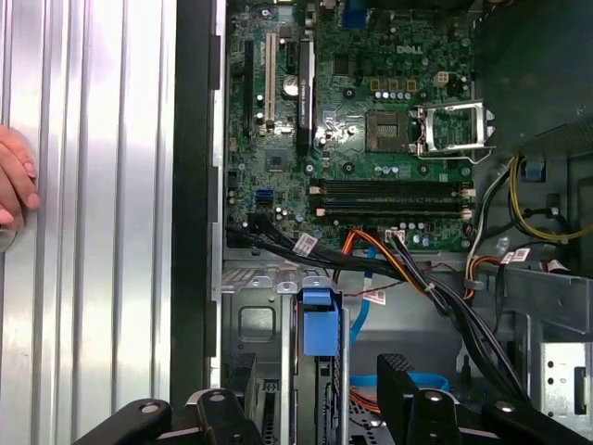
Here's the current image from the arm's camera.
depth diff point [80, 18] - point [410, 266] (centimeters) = 7.3
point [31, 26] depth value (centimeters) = 38.5
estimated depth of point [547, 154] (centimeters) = 35.7
